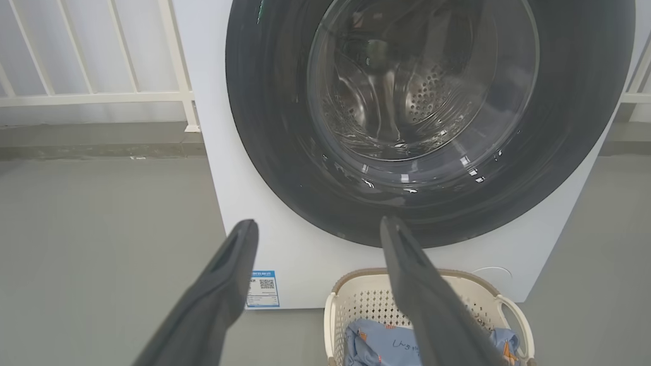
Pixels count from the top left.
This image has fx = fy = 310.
Checking: how far is the point at x=342, y=1 from my camera right now, in mm? A rough figure will do. Return JSON. Answer: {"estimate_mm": 348}
Roughly how far is the point at x=585, y=311 from the white railing near x=51, y=100 in the actual scene, in mm? A rough figure will do. Return JSON. Answer: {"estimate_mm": 1717}
how far between the point at x=52, y=161 and the point at x=589, y=264
Give it in mm. A rough figure will do. Return JSON. Answer: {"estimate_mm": 1756}
I need to know which is nearer the camera, the point at x=331, y=35 or the white railing near x=51, y=100. Return JSON. Answer: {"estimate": "point at x=331, y=35"}
Estimate how far from the lens the point at x=589, y=264 is. Give it in mm. A rough figure will do. Return JSON. Answer: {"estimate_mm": 717}
I'd like the distance from the camera to the point at x=165, y=17. Give it in mm. A rough figure will do. Return JSON. Answer: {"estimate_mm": 1001}
